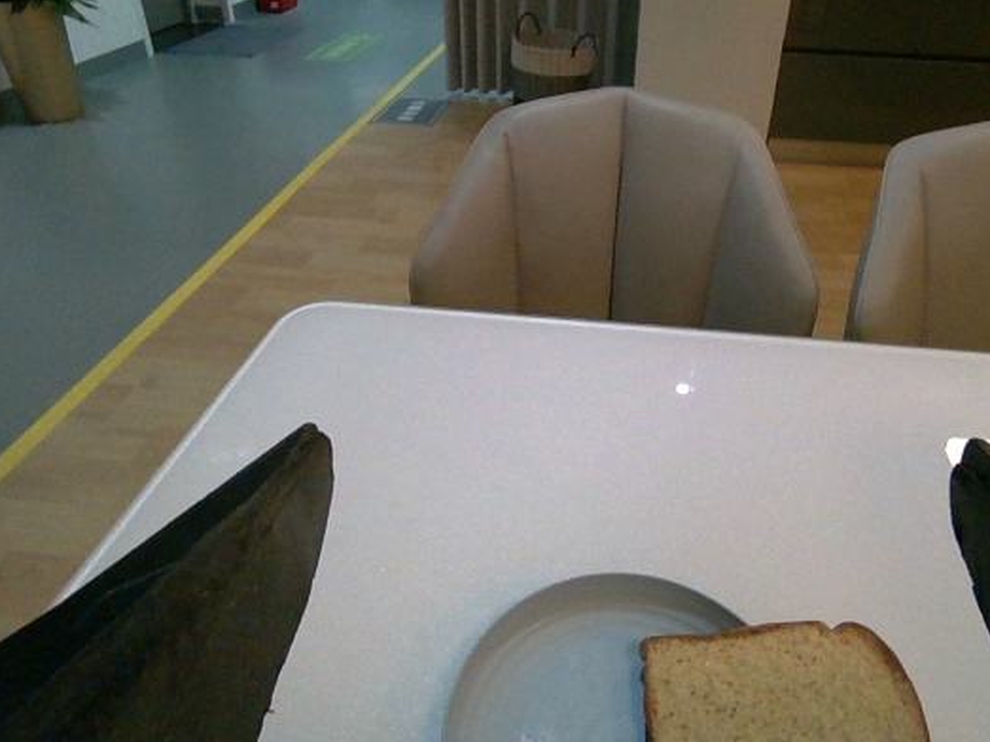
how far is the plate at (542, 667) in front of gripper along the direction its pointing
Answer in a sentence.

The axial distance from the jaws to the plate at (542, 667) is 8 in.

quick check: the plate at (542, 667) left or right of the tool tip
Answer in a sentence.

To grasp the plate at (542, 667), the jaws have to slide left.

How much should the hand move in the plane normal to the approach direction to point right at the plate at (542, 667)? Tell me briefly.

Move 1 in left and 14 in down.

